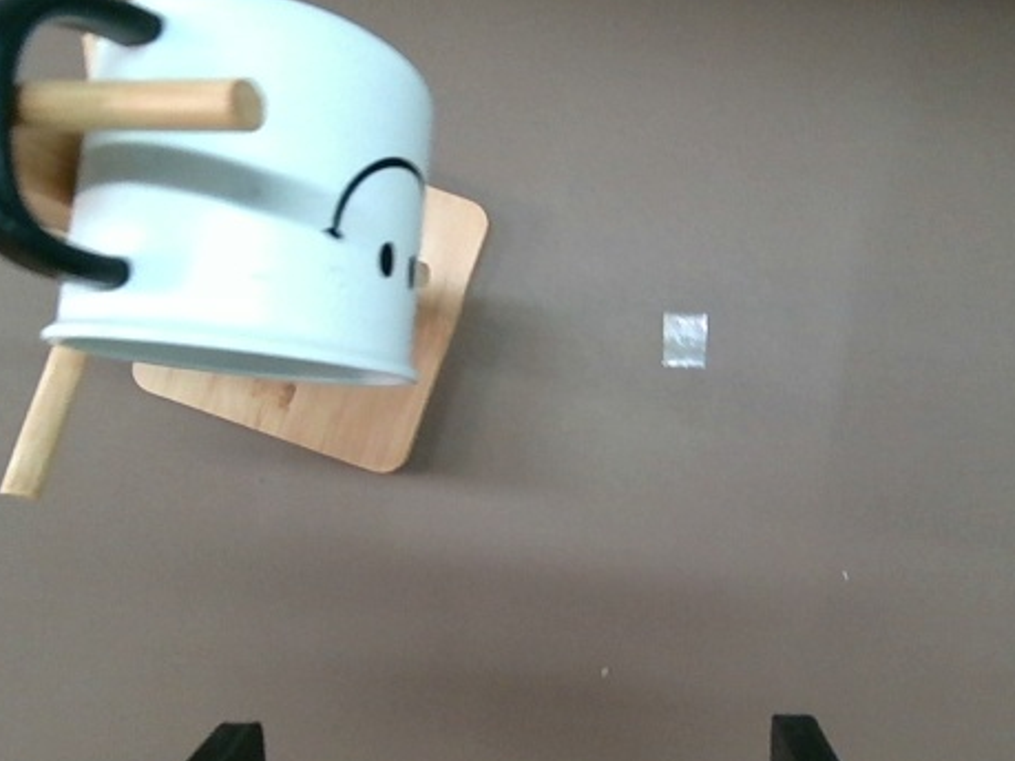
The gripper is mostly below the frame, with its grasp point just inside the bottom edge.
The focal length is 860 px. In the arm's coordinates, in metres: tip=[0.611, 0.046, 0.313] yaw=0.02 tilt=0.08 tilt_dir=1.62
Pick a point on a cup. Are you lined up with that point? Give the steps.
Cup: pixel (224, 251)
Spot straight below the gripper: (562, 519)
Offset right in the picture ≈ -0.067 m
Offset up in the picture ≈ 0.100 m
Picture right, in the arm's axes = (cos(yaw), sin(yaw)) = (cos(0.02), sin(0.02)) = (1.000, 0.020)
Picture up, in the arm's axes = (-sin(yaw), cos(yaw)) = (-0.020, 1.000)
Move = offset right × picture right + offset up × picture up = -0.067 × (1.000, 0.020) + 0.100 × (-0.020, 1.000) = (-0.069, 0.099) m
Goal = tip + move = (0.611, 0.046) + (-0.069, 0.099) = (0.542, 0.145) m
Distance to move = √((-0.069)² + 0.099²) = 0.121 m
Lined up (within 0.02 m)? 0.121 ≥ 0.02, so no
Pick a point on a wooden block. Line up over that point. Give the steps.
Wooden block: pixel (357, 425)
Spot straight below the gripper: (562, 519)
Offset right in the picture ≈ -0.111 m
Offset up in the picture ≈ 0.055 m
Picture right, in the arm's axes = (cos(yaw), sin(yaw)) = (cos(0.02), sin(0.02)) = (1.000, 0.020)
Picture up, in the arm's axes = (-sin(yaw), cos(yaw)) = (-0.020, 1.000)
Move = offset right × picture right + offset up × picture up = -0.111 × (1.000, 0.020) + 0.055 × (-0.020, 1.000) = (-0.112, 0.053) m
Goal = tip + move = (0.611, 0.046) + (-0.112, 0.053) = (0.499, 0.099) m
Distance to move = √((-0.112)² + 0.053²) = 0.124 m
Lined up before the move (within 0.02 m)? 0.124 ≥ 0.02, so no
